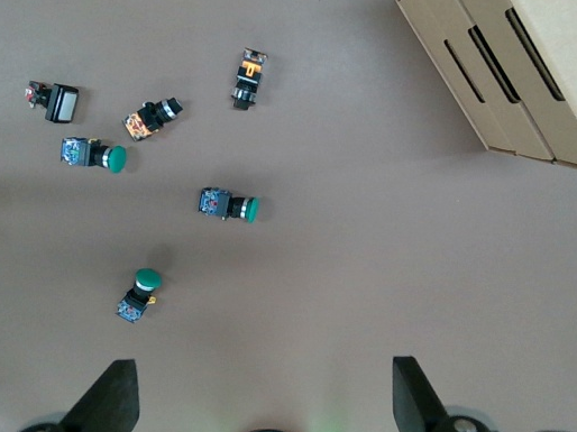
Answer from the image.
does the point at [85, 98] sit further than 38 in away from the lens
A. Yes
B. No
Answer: B
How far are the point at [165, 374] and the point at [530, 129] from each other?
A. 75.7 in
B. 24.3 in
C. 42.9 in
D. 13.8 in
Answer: B
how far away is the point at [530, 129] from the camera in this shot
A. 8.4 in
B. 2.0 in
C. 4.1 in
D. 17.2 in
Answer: D
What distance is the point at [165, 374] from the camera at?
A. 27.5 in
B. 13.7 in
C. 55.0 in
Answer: A
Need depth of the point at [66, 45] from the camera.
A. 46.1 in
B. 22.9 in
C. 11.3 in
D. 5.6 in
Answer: B
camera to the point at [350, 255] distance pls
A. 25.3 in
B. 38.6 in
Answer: A
